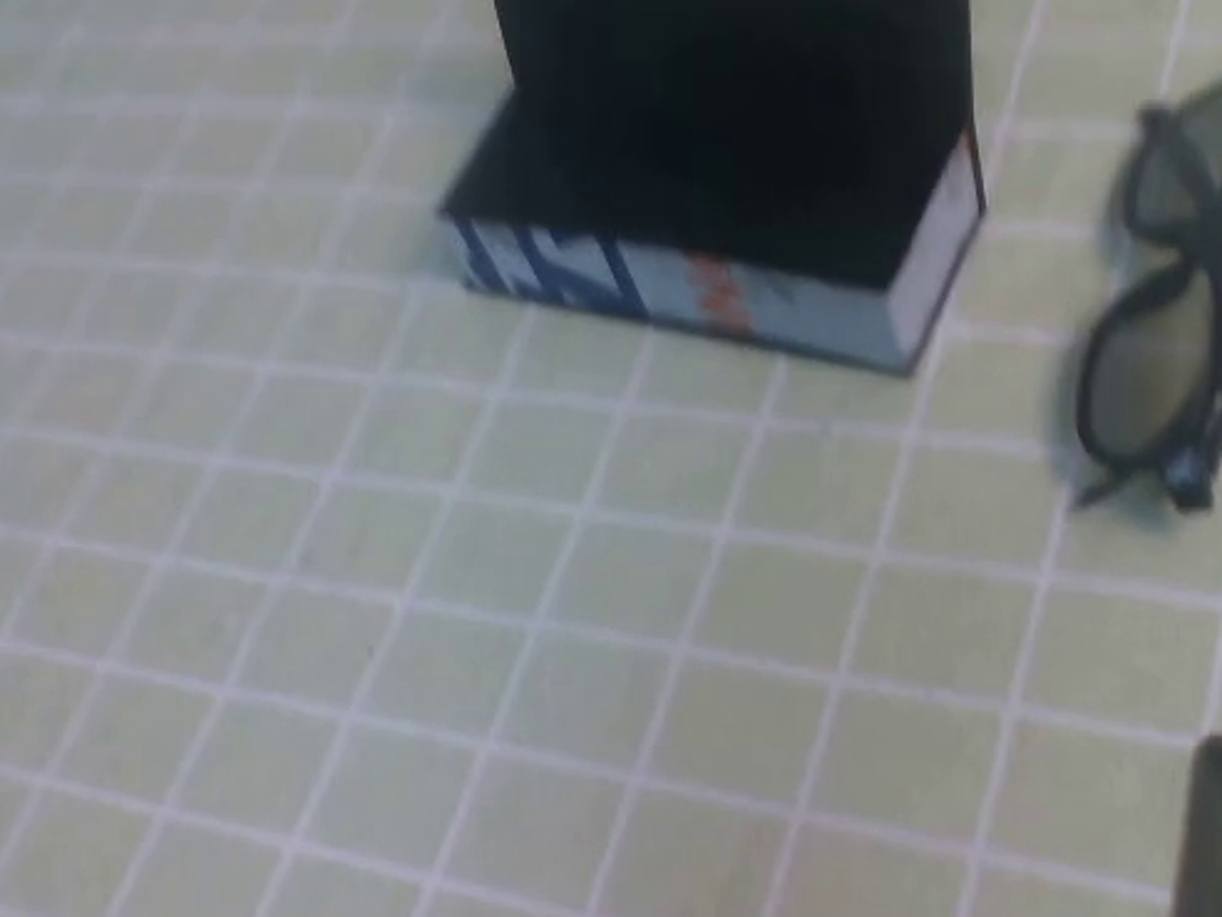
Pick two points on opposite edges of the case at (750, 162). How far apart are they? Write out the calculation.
Physical span ≈ 16.9 cm
Edge pixels: (468, 162), (977, 162)
Span in the image = 977 − 468 = 509 px
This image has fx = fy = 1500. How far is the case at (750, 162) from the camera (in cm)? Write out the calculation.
Distance = focal length × physical span / span in the image = 1500 × 16.9 / 509 = 49.8 cm
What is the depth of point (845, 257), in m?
0.443
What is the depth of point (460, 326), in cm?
52.9
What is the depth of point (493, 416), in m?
0.500
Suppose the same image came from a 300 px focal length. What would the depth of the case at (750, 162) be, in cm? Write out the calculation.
Distance = focal length × physical span / span in the image = 300 × 16.9 / 509 = 10.0 cm
